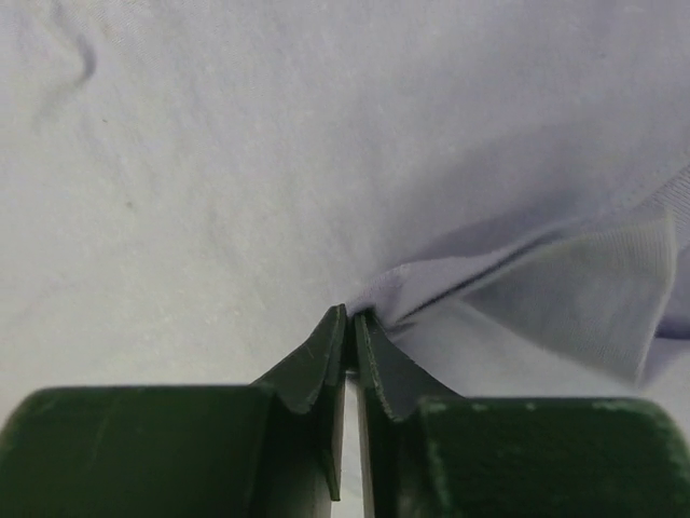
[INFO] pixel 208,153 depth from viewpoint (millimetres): 172
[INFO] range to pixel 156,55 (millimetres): 162
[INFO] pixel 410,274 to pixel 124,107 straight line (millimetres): 138
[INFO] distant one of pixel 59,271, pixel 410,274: pixel 59,271
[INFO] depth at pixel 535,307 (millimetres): 152
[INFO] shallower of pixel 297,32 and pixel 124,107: pixel 297,32
